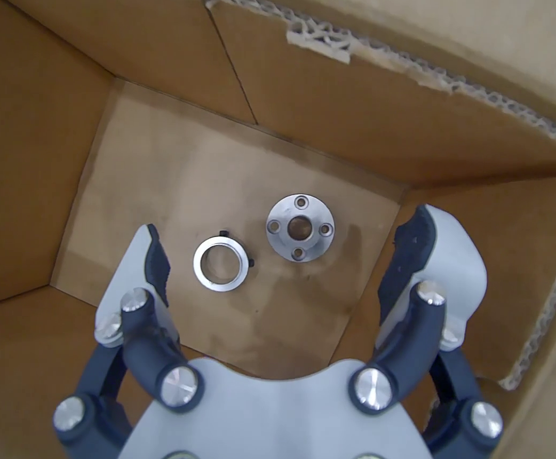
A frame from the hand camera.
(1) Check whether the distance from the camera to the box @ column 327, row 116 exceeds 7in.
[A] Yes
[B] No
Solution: B
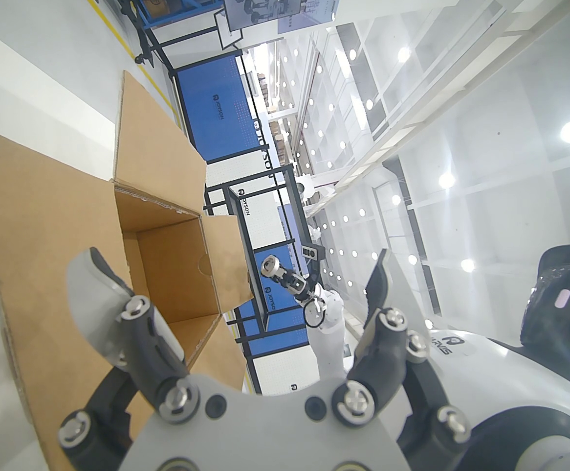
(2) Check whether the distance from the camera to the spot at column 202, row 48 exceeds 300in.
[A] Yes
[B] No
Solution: B
